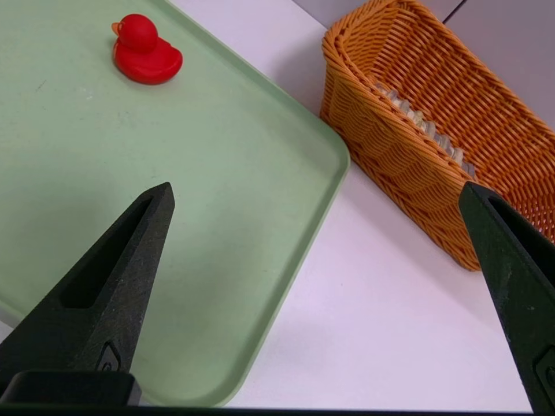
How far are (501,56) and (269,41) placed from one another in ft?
0.814

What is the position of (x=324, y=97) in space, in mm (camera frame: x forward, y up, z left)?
(342, 100, -43)

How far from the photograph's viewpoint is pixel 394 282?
320mm

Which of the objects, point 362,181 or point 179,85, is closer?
point 179,85

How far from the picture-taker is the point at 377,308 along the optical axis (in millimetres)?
299

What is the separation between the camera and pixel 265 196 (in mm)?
299

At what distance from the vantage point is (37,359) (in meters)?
0.060

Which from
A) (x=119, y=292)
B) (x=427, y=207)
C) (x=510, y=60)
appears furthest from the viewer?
(x=510, y=60)

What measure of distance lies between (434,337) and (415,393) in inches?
2.06

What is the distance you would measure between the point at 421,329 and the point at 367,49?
280 mm

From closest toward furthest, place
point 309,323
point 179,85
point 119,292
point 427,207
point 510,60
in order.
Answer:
point 119,292
point 309,323
point 179,85
point 427,207
point 510,60

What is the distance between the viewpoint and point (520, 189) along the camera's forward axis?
0.421 meters

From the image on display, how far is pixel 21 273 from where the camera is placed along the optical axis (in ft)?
0.674

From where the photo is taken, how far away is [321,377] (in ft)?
0.830

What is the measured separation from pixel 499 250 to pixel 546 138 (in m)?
0.392

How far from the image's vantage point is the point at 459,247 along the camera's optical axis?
34.8cm

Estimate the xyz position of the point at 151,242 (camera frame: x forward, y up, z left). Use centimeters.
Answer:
(10.0, -0.9, 3.3)

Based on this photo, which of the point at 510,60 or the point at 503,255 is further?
the point at 510,60

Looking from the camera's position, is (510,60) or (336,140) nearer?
(336,140)

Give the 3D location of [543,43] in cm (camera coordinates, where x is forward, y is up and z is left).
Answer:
(36.9, 16.5, -26.7)

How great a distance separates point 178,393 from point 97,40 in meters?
0.267

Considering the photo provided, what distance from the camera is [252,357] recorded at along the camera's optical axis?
0.230 m

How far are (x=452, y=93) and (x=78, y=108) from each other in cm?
37.1
